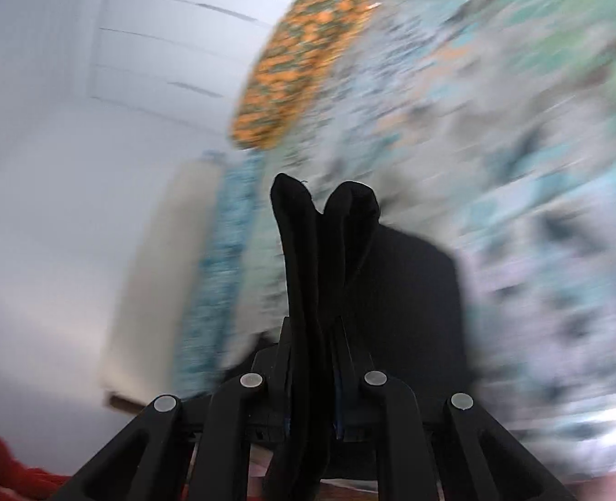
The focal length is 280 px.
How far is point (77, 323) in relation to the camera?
1.147 metres

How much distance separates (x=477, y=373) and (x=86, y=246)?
1969 mm

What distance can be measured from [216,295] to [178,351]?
14.81 inches

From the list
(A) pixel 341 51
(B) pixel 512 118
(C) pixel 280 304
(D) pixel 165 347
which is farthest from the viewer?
(D) pixel 165 347

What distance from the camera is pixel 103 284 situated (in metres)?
1.340

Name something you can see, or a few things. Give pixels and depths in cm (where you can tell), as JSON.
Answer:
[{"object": "orange-speckled pillow", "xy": [301, 56], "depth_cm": 87.1}, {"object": "black pants", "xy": [319, 249]}, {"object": "white wall", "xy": [54, 167]}]

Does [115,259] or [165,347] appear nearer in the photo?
[165,347]

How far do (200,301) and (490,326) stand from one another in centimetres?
126.0

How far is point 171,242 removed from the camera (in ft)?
4.943

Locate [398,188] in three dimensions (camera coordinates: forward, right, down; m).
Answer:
(0.349, 0.119, -0.082)

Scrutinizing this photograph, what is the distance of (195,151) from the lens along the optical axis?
7.493 ft

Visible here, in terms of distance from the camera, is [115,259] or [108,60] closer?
[115,259]

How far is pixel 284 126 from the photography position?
1243mm

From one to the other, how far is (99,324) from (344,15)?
1844 mm

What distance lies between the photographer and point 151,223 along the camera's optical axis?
1517 millimetres

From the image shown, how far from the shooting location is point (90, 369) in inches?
42.02

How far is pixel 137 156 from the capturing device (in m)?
1.948

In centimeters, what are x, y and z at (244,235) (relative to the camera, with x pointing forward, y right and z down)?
(130.9, -30.1, -7.1)
